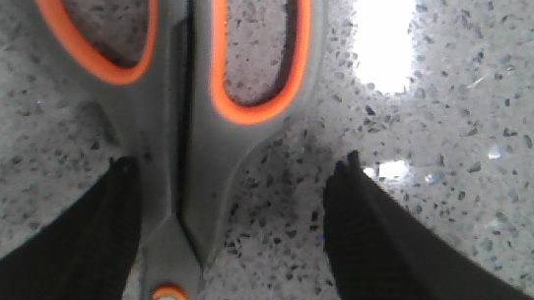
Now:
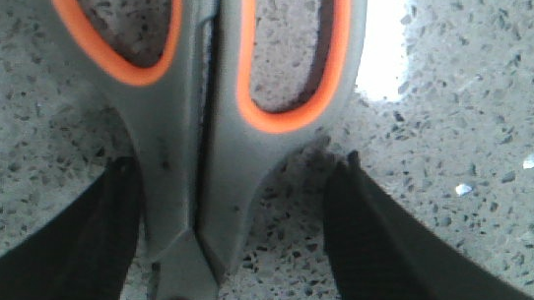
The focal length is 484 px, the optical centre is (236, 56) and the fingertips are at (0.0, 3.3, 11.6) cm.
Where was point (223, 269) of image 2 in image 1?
[205, 252]
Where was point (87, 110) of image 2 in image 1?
[82, 107]
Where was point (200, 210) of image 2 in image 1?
[182, 197]
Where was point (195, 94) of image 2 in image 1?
[173, 91]
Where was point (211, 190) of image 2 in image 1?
[190, 178]
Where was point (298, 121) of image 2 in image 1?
[267, 112]
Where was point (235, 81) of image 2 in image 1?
[209, 77]
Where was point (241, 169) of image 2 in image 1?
[218, 159]
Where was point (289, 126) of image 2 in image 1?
[259, 117]
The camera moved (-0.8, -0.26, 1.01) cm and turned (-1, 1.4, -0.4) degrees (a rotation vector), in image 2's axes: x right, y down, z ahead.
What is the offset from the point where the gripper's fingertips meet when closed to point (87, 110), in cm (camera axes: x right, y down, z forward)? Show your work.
Match in image 1: (82, 107)
Lens distortion: small
With the camera's turn undone = (82, 107) rotated by (1, -1.4, 0.4) degrees = (69, 98)
Disparity in x = 69 - 87 = -18 px
Pixels from centre = 69 - 236 = -167 px
Depth = (focal length * move right - pixels from centre * move ahead) / disparity = (484 * (-0.8) - (-167) * 1.01) / (-18) = (-387.2 - (-168.67)) / (-18) = -218.53 / (-18) = 12.1 cm
Right of the camera = (x - centre x) * depth / focal length = (87 - 236) * 12.1 / 484 = -3.7 cm
Down from the camera = (y - centre y) * depth / focal length = (110 - 56) * 12.1 / 484 = 1.3 cm
Offset = (right, down, depth) - fingertips = (-3.7, 1.3, 12.1) - (0.0, 3.3, 11.6) = (-3.7, -2.0, 0.5) cm
Between the fingers? maybe
